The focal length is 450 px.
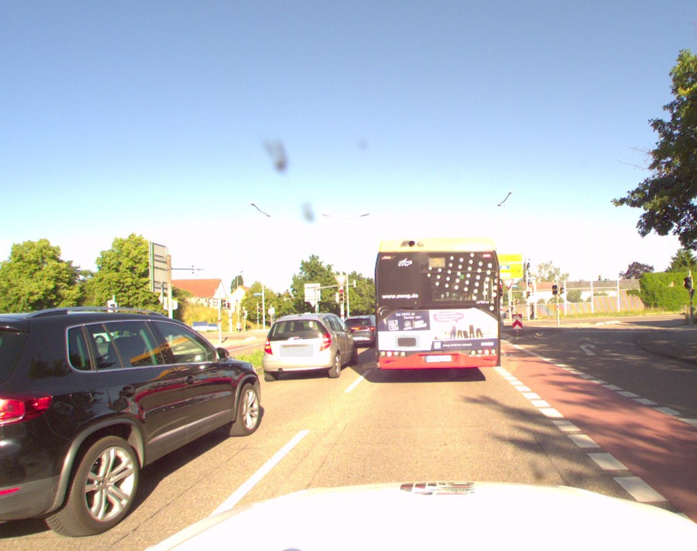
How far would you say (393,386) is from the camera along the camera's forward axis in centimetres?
906

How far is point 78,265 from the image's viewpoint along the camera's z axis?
76.7 metres

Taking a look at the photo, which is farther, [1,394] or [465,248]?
[465,248]

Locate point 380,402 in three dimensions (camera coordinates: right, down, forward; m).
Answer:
(0.60, 2.11, 7.58)

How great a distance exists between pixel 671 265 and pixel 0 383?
261 ft

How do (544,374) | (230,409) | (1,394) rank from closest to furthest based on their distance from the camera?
1. (1,394)
2. (230,409)
3. (544,374)

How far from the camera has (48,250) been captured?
212 ft

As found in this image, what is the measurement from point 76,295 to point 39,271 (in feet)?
15.3

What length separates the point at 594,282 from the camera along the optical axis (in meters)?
59.5

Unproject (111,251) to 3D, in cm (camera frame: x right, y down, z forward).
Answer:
(-2845, -268, 6353)

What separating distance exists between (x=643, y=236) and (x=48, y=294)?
66.0m

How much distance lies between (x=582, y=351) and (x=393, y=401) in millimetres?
10329

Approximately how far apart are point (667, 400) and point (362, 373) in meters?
6.92

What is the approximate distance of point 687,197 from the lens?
1123cm

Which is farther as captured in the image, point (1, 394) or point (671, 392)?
point (671, 392)

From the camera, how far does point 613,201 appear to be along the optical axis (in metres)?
13.2

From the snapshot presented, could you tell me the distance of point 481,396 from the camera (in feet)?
24.9

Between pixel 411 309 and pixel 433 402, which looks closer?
pixel 433 402

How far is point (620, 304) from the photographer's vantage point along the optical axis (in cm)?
5878

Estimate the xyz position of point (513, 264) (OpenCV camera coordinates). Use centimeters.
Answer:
(1132, -77, 2929)

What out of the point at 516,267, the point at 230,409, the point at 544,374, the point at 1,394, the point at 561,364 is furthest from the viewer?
the point at 516,267

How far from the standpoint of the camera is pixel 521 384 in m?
8.43

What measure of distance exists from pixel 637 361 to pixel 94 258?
2477 inches
